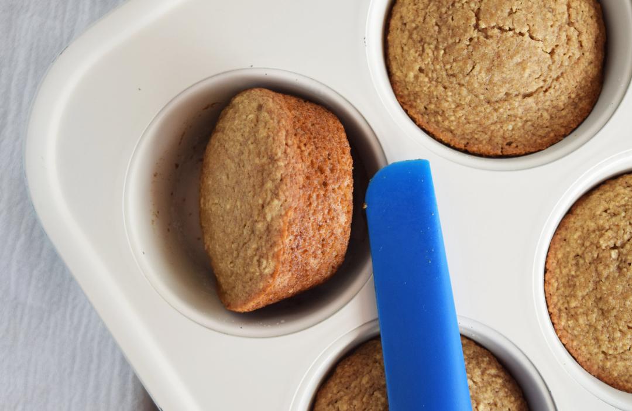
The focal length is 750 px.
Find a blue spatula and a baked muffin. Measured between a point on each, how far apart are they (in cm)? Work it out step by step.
Blue spatula: pixel (415, 293), depth ≈ 18.5 cm
Baked muffin: pixel (274, 198), depth ≈ 17.9 cm
Gap in the image plane ≈ 4.2 cm
Depth gap = 18.5 − 17.9 = 0.6 cm
Straight-line distance = √(gap in the image plane² + depth gap²) = √(4.2² + 0.6²) = 4.2 cm
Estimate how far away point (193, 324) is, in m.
0.195
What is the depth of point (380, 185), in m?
0.191
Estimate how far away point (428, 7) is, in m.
0.200
